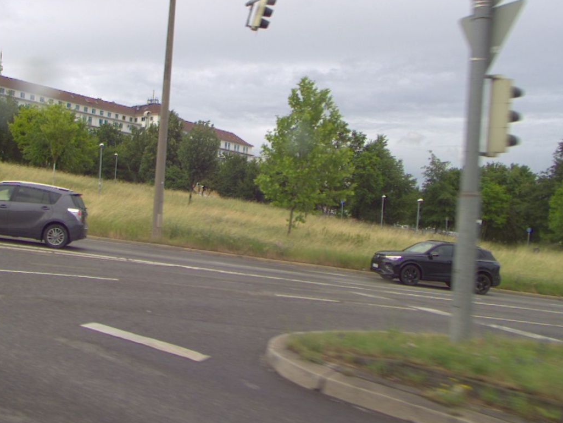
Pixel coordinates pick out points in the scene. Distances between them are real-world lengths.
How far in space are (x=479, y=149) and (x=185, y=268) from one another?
8822mm

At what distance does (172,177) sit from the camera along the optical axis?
72.0 m

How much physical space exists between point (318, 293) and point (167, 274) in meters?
3.28

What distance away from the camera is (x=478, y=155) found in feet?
21.1

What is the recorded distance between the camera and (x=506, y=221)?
74.7 metres

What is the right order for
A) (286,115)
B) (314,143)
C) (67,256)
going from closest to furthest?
1. (67,256)
2. (314,143)
3. (286,115)

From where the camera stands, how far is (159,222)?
2079 centimetres

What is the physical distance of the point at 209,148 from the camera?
136 ft

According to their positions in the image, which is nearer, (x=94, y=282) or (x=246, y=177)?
(x=94, y=282)

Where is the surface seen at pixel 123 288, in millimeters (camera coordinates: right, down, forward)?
(-2559, 1206, 8521)

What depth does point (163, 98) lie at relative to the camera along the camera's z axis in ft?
68.6

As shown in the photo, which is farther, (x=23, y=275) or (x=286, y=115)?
(x=286, y=115)

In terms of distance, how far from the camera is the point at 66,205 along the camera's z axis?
14.0 meters

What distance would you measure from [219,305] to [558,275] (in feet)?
80.1

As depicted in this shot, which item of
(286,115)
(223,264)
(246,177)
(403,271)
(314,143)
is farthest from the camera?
(246,177)

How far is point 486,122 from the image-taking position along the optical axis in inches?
258

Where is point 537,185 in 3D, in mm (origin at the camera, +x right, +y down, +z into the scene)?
(30290, -2955, 70758)

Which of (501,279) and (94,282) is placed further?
(501,279)

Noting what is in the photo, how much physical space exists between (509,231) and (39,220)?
70.0 meters

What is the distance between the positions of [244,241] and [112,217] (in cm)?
593

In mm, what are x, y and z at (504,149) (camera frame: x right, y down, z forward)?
(2455, -668, 6536)

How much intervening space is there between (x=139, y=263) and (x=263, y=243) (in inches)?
370

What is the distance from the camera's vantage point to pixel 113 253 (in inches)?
604
